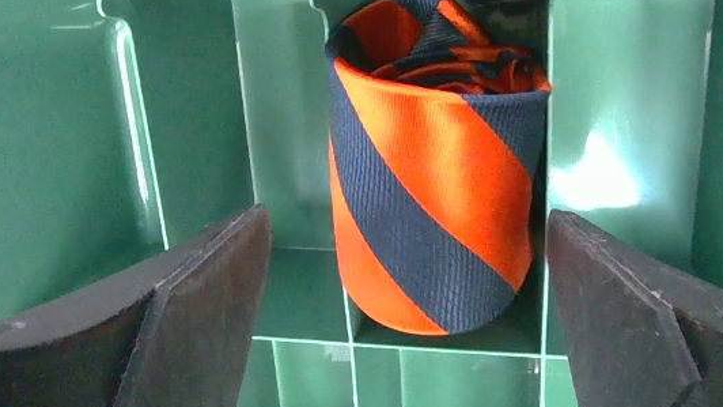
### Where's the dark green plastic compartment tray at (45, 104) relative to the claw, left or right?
The answer is left.

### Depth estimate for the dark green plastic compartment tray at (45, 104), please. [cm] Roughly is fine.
The camera is 21 cm from the dark green plastic compartment tray at (45, 104).

